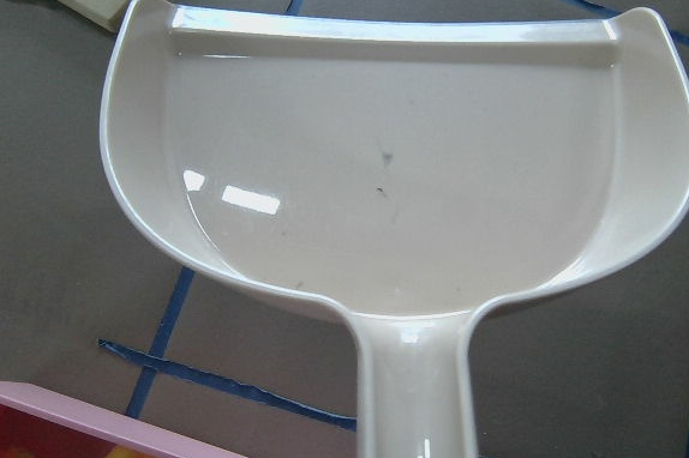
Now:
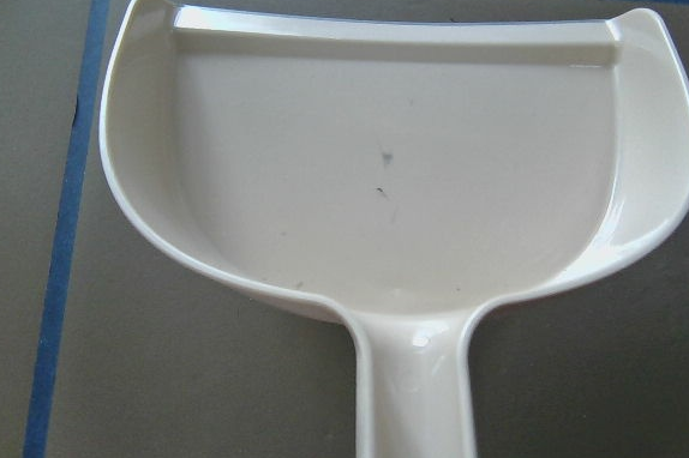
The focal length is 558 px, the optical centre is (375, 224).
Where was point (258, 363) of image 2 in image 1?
hidden
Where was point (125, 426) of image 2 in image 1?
hidden
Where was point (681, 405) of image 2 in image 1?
[615, 291]
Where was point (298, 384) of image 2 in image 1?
hidden
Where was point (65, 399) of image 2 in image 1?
hidden
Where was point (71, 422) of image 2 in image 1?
hidden
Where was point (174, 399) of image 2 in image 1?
hidden
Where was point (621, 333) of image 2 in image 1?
hidden
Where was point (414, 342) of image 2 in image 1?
moved
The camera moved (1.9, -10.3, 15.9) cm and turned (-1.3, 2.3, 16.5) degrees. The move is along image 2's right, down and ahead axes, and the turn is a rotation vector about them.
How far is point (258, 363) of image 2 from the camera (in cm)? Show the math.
Same point in image 1: hidden, so can't triangulate
Depth ≈ 27.3 cm
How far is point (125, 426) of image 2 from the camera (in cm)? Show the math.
Same point in image 1: hidden, so can't triangulate
Depth ≈ 26.1 cm
